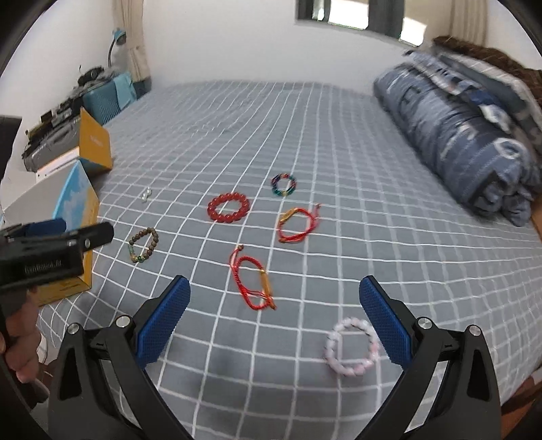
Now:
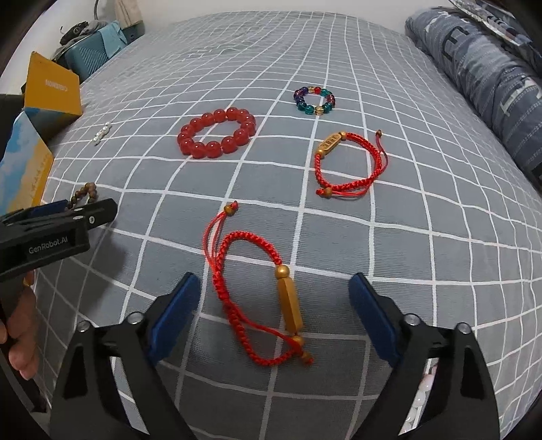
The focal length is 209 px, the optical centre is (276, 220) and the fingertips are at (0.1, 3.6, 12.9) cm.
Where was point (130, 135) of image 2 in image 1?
[172, 201]
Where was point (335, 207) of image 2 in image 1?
[287, 247]
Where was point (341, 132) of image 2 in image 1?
[295, 208]
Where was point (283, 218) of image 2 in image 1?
[263, 251]
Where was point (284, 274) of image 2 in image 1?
[263, 272]
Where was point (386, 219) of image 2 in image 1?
[313, 251]
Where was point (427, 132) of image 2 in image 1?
[356, 197]
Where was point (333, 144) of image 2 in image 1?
[289, 215]
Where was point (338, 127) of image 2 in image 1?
[294, 204]
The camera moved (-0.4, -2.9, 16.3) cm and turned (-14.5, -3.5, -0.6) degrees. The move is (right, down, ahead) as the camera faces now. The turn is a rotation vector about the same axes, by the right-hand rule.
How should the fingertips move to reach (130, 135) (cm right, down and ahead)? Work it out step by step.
Match in image 1: (172, 201)
Lens distortion: too large to triangulate
Depth by eye ≈ 18.4 cm
Right of the camera ≈ -16.9 cm
Down from the camera ≈ -9.9 cm
Offset = (right, down, depth) - fingertips = (-16.9, -9.9, 18.4) - (0.1, 3.6, 12.9) = (-17.0, -13.5, 5.5) cm
Between the fingers? no
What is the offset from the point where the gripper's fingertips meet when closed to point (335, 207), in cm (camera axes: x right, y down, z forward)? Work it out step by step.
Match in image 1: (287, 247)
Lens distortion: small
Corrected for the turn = (287, 247) rotated by (14.5, 3.5, 0.6) degrees = (300, 194)
Disparity in x = 300 - 335 = -35 px
Pixels from centre = 300 - 276 = 24 px
Depth = (focal length × move right - pixels from centre × move ahead) / disparity = (209 × (-0.4) - 24 × 16.3) / (-35) = (-83.6 - 391.2) / (-35) = -474.8 / (-35) = 13.6 cm
Right of the camera ≈ 4.0 cm
Down from the camera ≈ -0.8 cm
Offset = (right, down, depth) - fingertips = (4.0, -0.8, 13.6) - (0.1, 3.6, 12.9) = (3.9, -4.4, 0.7) cm
Between the fingers? no
